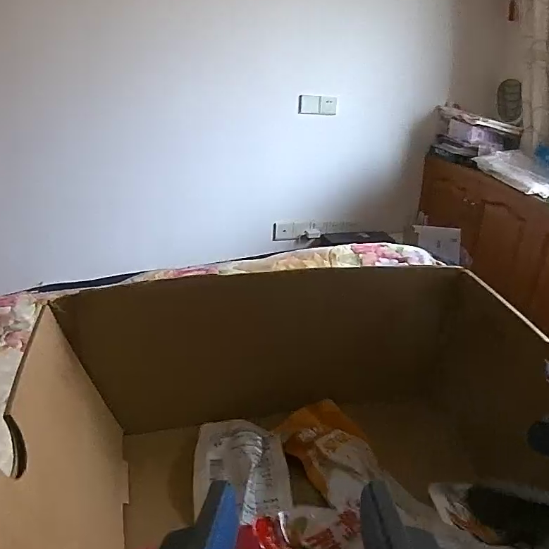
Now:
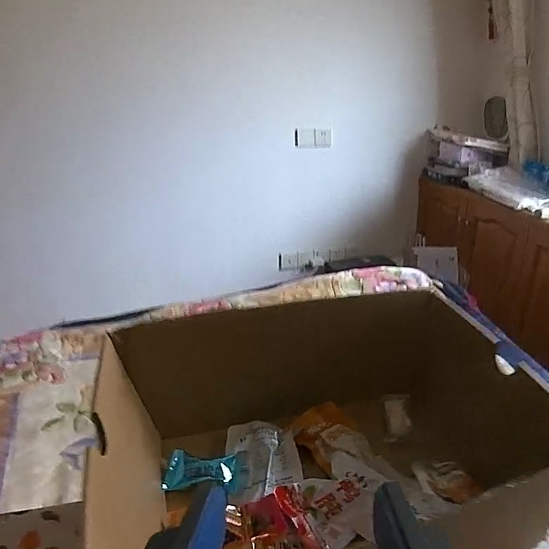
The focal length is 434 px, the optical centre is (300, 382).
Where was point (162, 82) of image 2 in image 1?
[163, 38]
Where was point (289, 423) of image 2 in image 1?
[277, 424]
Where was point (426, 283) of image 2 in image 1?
[428, 262]
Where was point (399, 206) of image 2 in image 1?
[402, 183]
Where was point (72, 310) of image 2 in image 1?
[51, 274]
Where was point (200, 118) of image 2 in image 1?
[200, 78]
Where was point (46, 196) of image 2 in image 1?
[33, 153]
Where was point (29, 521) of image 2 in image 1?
out of view
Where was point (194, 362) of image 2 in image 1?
[158, 343]
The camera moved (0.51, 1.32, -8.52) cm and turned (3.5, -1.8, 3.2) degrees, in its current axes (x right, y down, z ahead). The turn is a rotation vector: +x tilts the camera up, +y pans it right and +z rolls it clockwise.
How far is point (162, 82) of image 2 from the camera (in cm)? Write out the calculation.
Same point in image 1: (163, 38)
Lens distortion: too large to triangulate
Estimated depth ≈ 137.0 cm
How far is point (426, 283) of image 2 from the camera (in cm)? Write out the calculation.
Same point in image 1: (428, 262)
Lens distortion: too large to triangulate
Estimated depth ≈ 129.3 cm
